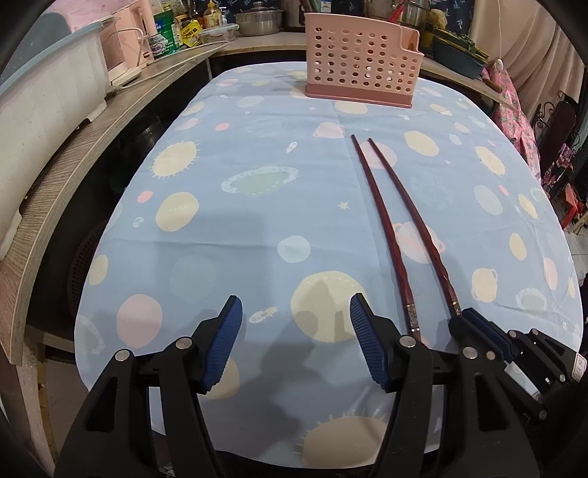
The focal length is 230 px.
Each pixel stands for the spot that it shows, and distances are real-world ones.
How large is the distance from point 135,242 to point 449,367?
248 millimetres

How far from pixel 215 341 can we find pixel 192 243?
12.1cm

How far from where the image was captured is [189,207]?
0.650ft

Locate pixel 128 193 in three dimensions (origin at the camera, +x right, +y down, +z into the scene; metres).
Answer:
(-0.201, -0.054, 0.215)

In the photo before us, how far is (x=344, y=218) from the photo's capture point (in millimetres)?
187

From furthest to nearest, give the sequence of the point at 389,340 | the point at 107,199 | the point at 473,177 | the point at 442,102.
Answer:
the point at 107,199 > the point at 442,102 > the point at 473,177 > the point at 389,340

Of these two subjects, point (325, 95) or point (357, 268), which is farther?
point (325, 95)

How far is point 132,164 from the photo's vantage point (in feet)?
1.43

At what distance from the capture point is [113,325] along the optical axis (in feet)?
0.45

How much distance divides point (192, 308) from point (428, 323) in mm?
176

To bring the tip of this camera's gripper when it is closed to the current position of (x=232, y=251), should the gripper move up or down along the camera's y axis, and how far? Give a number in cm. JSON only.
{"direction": "up", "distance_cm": 2.4}

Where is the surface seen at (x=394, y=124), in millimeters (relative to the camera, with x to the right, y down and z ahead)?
(140, -161, 267)

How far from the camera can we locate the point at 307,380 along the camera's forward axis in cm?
12.4

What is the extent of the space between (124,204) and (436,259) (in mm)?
326

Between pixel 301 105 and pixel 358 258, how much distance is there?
0.25 m

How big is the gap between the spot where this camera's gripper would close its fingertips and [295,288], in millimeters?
27

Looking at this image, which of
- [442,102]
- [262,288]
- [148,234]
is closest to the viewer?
[262,288]

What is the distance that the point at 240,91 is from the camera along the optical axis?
33.9 centimetres

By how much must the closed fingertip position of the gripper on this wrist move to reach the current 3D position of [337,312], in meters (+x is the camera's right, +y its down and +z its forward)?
(0.030, 0.016, 0.017)

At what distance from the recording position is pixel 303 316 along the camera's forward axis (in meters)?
0.15

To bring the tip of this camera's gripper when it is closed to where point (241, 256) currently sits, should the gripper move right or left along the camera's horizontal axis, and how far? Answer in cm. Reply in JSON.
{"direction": "left", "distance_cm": 4.1}

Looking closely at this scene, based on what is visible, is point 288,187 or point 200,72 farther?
point 200,72

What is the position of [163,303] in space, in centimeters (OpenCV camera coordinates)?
(-10.3, 5.1, 15.1)

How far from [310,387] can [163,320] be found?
117mm

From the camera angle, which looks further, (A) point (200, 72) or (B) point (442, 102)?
(A) point (200, 72)

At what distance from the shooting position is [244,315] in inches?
5.83

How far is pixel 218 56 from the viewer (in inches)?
18.83
